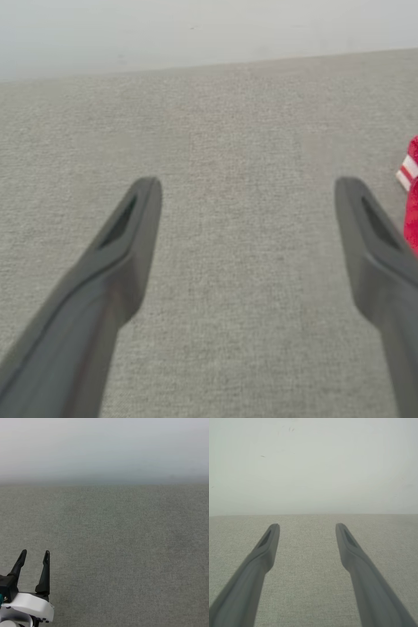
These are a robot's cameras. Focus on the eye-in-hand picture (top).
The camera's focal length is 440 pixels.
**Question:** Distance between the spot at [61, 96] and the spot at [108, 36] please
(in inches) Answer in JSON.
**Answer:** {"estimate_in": 8.6}

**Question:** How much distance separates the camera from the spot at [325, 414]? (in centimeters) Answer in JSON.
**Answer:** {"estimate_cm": 19.1}

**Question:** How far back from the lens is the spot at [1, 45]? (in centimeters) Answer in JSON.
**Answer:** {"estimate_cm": 61.0}

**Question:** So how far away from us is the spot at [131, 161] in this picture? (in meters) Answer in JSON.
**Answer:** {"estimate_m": 0.319}

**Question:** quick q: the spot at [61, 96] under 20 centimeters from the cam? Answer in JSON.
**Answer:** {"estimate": false}

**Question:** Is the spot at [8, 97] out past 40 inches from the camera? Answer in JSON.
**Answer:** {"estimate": false}

